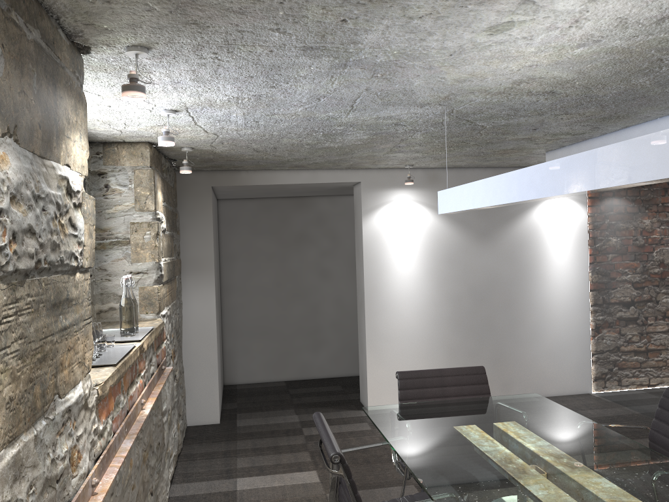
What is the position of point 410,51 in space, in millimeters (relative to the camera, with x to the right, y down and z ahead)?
(260, -682, 1979)

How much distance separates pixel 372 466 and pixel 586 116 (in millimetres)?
2550

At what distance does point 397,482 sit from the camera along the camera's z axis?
3614 mm

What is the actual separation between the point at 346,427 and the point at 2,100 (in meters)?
3.99

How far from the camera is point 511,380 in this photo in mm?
5360

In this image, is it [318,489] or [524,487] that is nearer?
[524,487]

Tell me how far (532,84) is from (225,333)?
15.1ft

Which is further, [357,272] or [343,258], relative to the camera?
[343,258]

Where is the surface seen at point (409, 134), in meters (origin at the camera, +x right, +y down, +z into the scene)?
(0.46, -0.71, 3.53)

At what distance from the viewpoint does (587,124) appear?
340 cm

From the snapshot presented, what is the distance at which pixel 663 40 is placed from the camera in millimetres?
1960

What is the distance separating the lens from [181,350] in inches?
189

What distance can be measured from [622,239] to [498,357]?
149 cm

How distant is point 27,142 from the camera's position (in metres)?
1.36

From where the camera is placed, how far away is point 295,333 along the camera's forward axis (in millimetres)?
6394

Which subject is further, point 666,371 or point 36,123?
point 666,371

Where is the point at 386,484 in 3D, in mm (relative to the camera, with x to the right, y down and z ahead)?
(322, 1443, 3590)

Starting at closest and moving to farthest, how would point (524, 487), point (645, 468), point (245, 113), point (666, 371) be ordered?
point (524, 487), point (645, 468), point (245, 113), point (666, 371)

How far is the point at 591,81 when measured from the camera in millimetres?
2444

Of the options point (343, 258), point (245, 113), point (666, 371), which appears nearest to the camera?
point (245, 113)

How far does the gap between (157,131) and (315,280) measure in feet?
11.3

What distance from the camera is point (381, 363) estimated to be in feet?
16.9

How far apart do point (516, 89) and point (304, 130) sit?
1236mm
